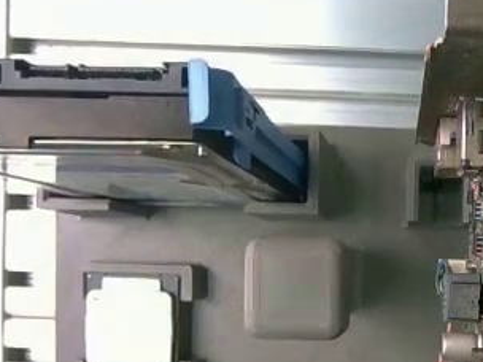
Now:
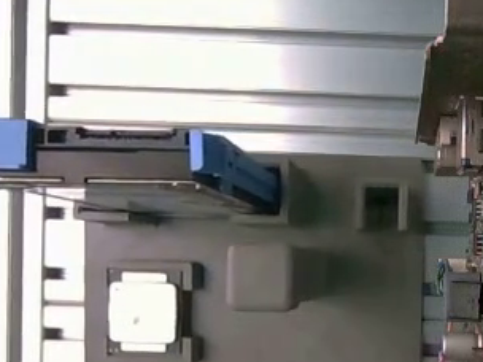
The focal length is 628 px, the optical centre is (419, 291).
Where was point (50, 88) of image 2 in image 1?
[12, 42]
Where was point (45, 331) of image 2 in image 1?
[6, 351]
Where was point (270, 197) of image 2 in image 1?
[296, 179]
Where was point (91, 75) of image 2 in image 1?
[64, 27]
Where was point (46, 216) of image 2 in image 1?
[8, 206]
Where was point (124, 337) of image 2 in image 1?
[105, 360]
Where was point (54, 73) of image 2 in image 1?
[17, 24]
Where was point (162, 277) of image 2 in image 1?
[155, 283]
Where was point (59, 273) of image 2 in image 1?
[24, 279]
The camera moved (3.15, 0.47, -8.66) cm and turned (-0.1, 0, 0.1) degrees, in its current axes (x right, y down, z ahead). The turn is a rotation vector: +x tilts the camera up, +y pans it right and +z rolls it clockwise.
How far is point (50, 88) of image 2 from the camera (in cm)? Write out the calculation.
Match in image 1: (12, 42)
Lens distortion: too large to triangulate
Depth by eye ≈ 40.8 cm
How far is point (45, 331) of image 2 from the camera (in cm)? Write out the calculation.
Match in image 1: (6, 351)
Lens distortion: too large to triangulate
Depth by eye ≈ 41.2 cm
